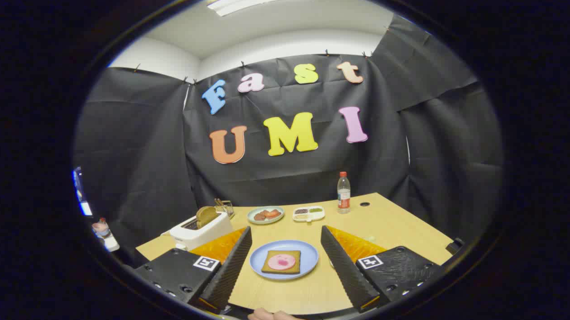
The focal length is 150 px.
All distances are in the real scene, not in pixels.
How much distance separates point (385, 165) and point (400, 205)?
42.8 centimetres

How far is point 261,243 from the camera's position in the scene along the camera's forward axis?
0.458 m

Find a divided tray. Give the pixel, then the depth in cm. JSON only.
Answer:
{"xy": [309, 214], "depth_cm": 66.7}

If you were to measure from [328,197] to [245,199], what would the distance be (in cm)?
62.3

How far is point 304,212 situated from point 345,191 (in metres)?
0.242

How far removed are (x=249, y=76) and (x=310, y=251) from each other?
1.462 metres

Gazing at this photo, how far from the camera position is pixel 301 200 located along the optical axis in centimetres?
101.4

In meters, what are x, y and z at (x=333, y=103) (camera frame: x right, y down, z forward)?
(0.372, -0.506, 0.995)

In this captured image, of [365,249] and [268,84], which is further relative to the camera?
[268,84]

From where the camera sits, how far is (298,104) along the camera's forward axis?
1.032m

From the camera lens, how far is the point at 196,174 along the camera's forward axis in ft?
3.546

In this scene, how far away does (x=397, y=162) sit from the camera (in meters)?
0.887

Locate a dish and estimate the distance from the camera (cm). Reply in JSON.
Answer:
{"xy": [266, 214], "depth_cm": 71.1}

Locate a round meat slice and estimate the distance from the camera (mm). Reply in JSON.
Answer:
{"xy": [281, 262], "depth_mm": 299}

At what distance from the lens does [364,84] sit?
939mm

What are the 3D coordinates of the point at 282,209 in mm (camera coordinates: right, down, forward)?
(-18, 313, 752)

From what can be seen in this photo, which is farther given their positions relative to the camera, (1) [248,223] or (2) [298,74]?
(2) [298,74]

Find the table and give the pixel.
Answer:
(403, 232)

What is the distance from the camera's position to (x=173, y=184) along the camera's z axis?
88.7cm

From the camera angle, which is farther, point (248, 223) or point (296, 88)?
point (296, 88)

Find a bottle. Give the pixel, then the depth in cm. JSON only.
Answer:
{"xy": [342, 192], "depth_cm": 63.6}

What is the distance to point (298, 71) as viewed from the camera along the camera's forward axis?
1.030 metres

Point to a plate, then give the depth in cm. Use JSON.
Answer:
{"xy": [308, 265], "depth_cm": 28.3}
